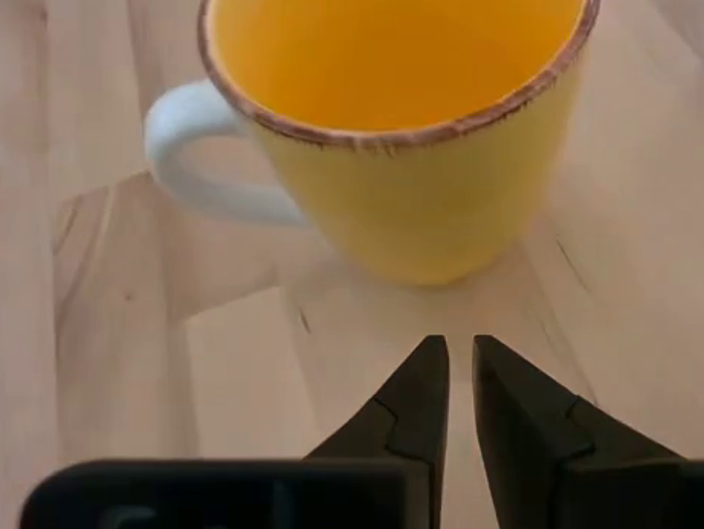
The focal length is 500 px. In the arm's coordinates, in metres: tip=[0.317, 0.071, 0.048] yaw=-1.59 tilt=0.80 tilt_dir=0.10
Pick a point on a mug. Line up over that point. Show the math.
Mug: at (373, 146)
Going straight down, the gripper lands at: (471, 403)
Error right in the picture: about -0.017 m
Error up in the picture: about 0.037 m
Picture right, in the arm's axes = (cos(yaw), sin(yaw)) = (cos(-1.59), sin(-1.59)) = (-0.019, -1.000)
Picture up, in the arm's axes = (-sin(yaw), cos(yaw)) = (1.000, -0.019)
Move = error right * picture right + error up * picture up = -0.017 * (-0.019, -1.000) + 0.037 * (1.000, -0.019) = (0.037, 0.016) m
New position = tip + move = (0.317, 0.071) + (0.037, 0.016) = (0.354, 0.087) m
Length of the move = sqrt(0.037^2 + 0.016^2) = 0.040 m
Lined up already (within 0.02 m)? 0.040 >= 0.02, so no
